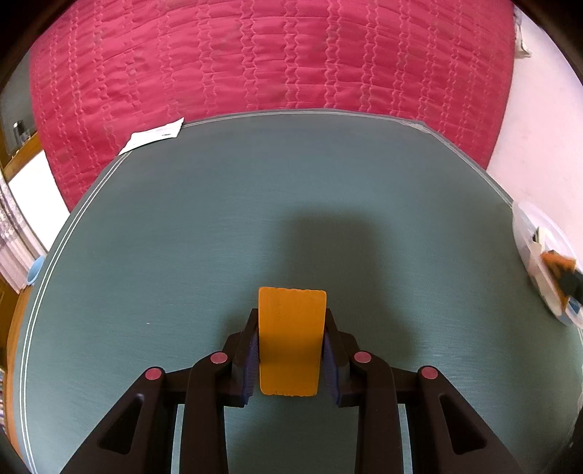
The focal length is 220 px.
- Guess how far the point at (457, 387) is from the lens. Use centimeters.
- 10.3 centimeters from the camera.
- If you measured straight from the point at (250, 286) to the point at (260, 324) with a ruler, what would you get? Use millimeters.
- approx 62 millimeters
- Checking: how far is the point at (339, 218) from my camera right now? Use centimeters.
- 20.3 centimeters, roughly.
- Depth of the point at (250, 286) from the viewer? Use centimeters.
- Around 15.6 centimeters.
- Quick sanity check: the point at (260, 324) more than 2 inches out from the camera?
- Yes.
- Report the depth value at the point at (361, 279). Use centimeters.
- Roughly 16.0 centimeters from the viewpoint.
